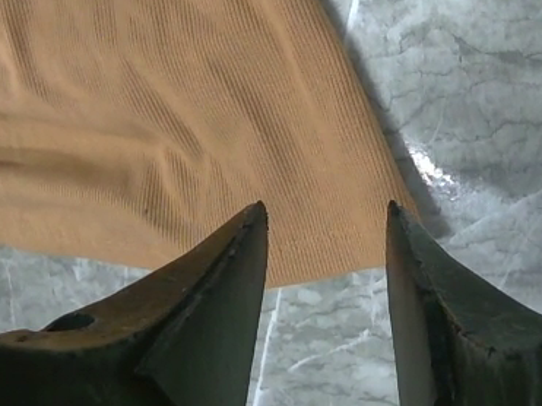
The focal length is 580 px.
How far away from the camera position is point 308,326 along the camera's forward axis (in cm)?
23.2

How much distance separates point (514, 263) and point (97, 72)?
0.180 metres

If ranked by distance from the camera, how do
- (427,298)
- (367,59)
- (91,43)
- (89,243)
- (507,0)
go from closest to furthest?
(427,298) < (507,0) < (367,59) < (91,43) < (89,243)

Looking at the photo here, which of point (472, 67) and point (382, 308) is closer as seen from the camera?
point (472, 67)

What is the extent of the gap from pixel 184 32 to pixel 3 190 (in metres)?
0.125

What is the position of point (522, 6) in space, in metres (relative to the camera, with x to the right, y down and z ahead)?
(0.070, -0.055, 0.149)

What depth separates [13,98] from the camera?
0.277 metres

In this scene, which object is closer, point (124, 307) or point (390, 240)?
point (124, 307)

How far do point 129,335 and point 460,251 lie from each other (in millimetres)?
140

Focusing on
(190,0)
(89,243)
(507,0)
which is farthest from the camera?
(89,243)

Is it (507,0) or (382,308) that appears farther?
(382,308)

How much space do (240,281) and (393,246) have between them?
0.106ft

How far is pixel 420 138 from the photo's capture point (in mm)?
179

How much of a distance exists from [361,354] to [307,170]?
7.5 cm

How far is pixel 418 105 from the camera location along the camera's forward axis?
17.6 cm

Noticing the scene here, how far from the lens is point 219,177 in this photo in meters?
0.227

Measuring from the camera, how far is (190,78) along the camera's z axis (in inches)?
8.63

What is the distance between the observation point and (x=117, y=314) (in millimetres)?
83

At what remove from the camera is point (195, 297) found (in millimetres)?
90

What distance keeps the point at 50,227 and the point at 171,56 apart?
108mm

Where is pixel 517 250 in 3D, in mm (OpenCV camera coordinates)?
(78, 15, 175)

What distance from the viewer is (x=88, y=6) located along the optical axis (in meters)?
0.234

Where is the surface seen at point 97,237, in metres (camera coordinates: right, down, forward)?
(-0.076, 0.015, 0.269)
